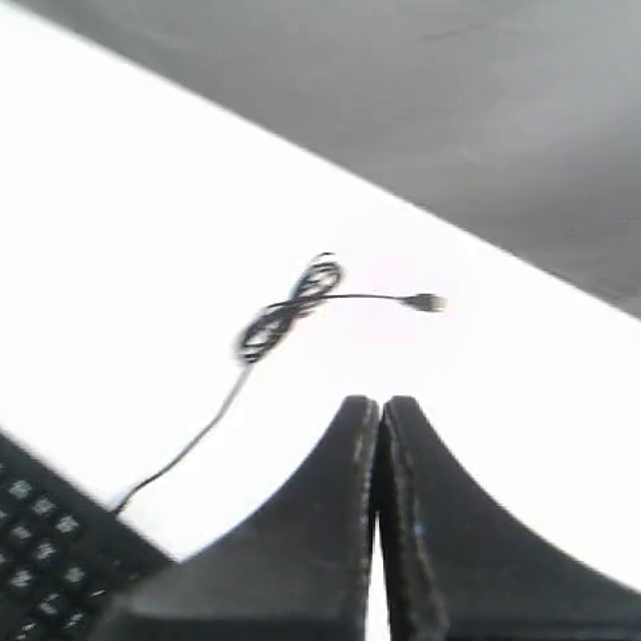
1. How far past the fingertips, in the pointing direction, is the keyboard at column 39, row 560?
Options: 22 cm | 31 cm
22 cm
2. Camera view: the keyboard at column 39, row 560 left or right of the gripper?
Options: right | left
left
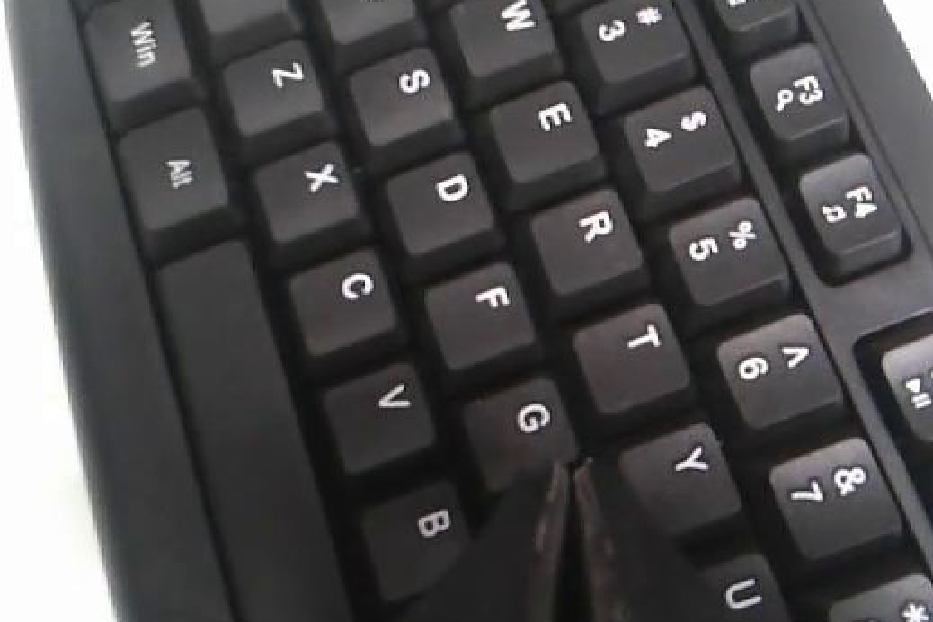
3. How far past the fingertips, in the pointing direction, is the keyboard at column 423, row 216?
Options: 10 cm | 3 cm | 6 cm
3 cm
4. Camera view: the keyboard at column 423, row 216 left or right of the gripper?
Options: left | right
left
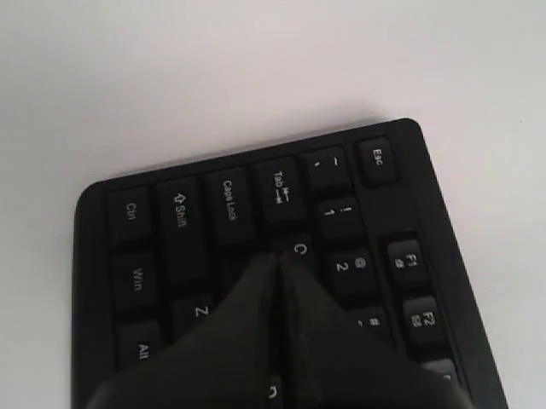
5. How far past the fingertips, in the pointing direction, is the keyboard at column 347, row 200?
Options: 8 cm | 2 cm | 4 cm | 1 cm
4 cm
6. Camera view: the keyboard at column 347, row 200 left or right of the gripper?
Options: left | right
right
